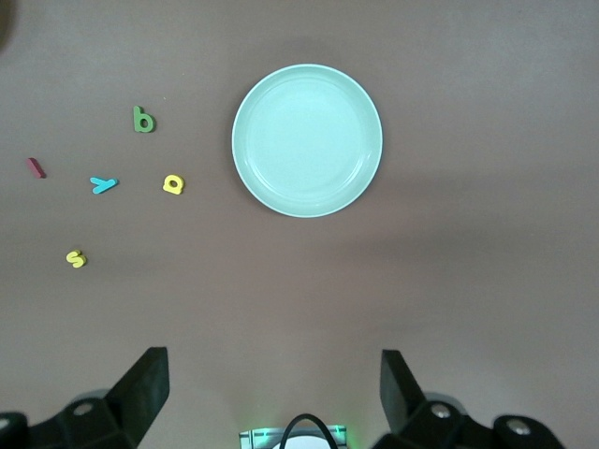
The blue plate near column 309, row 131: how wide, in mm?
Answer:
About 195 mm across.
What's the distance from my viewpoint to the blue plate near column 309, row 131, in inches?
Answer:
The blue plate near column 309, row 131 sits about 19.3 in away.
